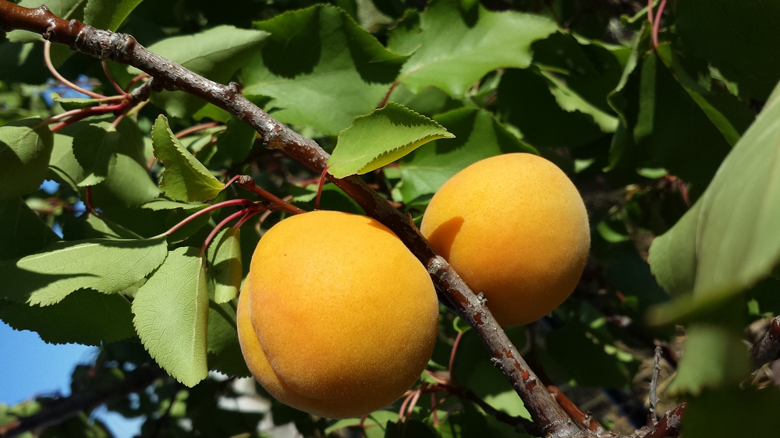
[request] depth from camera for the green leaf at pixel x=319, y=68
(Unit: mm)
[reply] 218 millimetres
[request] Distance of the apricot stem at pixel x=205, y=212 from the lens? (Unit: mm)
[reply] 177 millimetres
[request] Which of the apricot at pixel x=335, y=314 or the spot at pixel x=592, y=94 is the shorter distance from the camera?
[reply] the apricot at pixel x=335, y=314
